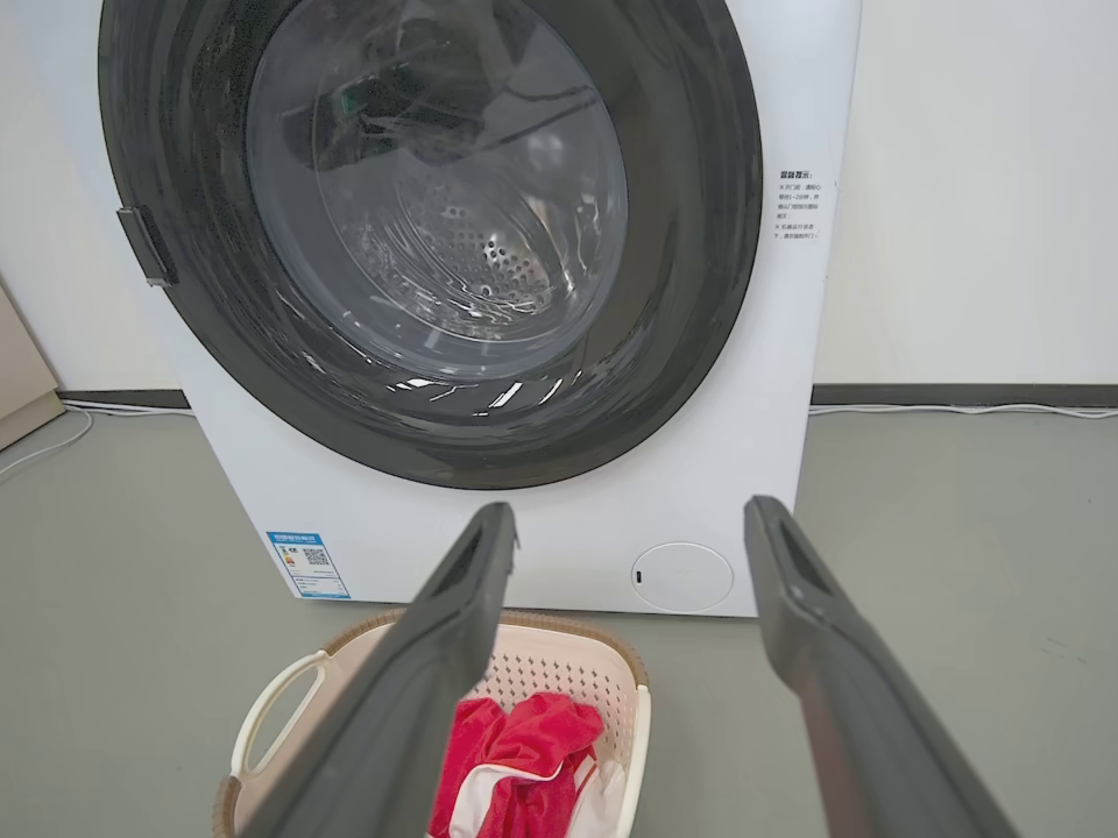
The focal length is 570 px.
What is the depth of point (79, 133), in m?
0.446
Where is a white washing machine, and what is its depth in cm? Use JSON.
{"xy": [478, 201], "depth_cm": 49.4}
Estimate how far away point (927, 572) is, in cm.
74.9
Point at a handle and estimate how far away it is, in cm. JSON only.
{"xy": [312, 661], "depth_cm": 50.9}
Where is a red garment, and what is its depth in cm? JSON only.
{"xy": [514, 754], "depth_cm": 48.1}
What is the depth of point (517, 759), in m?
0.472
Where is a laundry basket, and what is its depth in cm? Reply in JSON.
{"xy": [556, 655], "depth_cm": 54.6}
